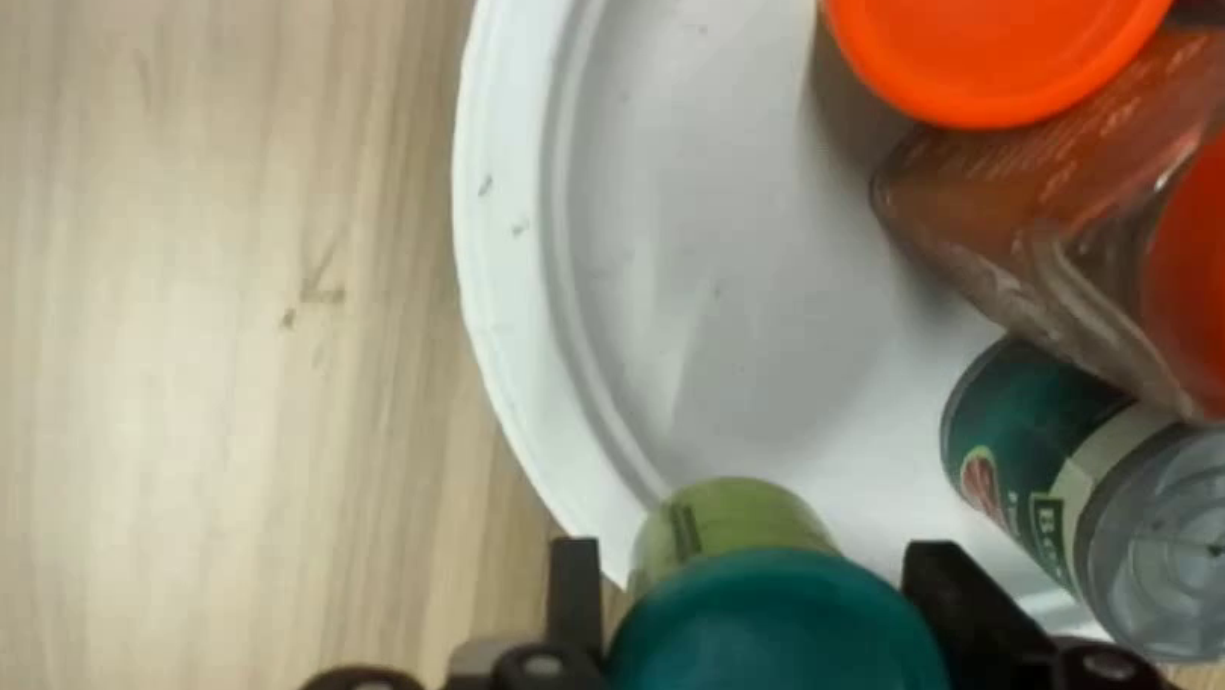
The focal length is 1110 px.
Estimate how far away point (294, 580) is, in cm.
24.9
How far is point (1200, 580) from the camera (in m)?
0.187
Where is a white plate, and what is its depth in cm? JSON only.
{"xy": [714, 336], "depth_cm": 23.3}
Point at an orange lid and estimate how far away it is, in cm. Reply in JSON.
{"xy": [997, 3], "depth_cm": 16.3}
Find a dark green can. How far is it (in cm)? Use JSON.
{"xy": [1178, 518], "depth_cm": 18.4}
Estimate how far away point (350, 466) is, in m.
0.240
